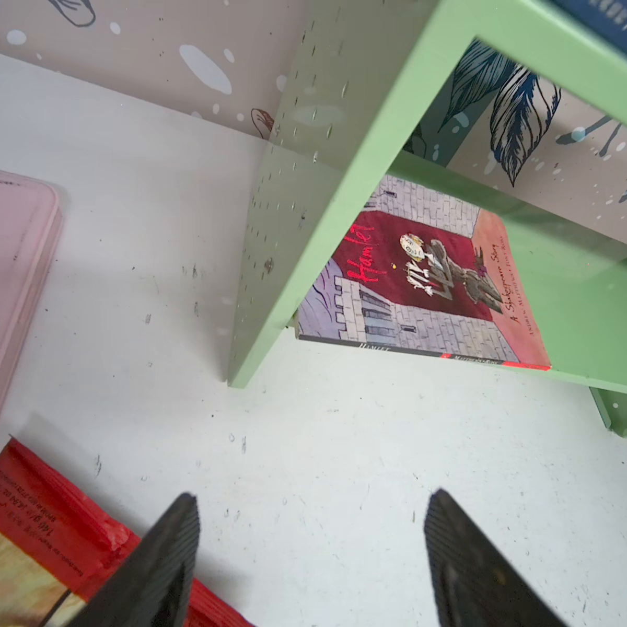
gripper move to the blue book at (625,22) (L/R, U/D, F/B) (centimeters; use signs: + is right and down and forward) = 8.4, -10.9, 5.4
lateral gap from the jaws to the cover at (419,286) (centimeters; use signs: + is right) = 7.4
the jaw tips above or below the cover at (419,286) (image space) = below
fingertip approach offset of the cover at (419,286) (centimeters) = 15.7
